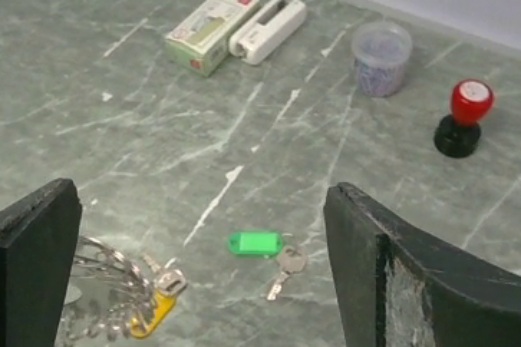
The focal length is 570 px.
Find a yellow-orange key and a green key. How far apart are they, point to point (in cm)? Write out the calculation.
Yellow-orange key: pixel (172, 281), depth ≈ 48.4 cm
Green key: pixel (246, 243), depth ≈ 50.0 cm
Gap in the image plane ≈ 7.0 cm
Depth gap = 50.0 - 48.4 = 1.6 cm
Distance = √(gap in the image plane² + depth gap²) = √(7.0² + 1.6²) = 7.2 cm
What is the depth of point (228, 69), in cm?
64.0
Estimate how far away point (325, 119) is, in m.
0.585
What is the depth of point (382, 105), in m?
0.590
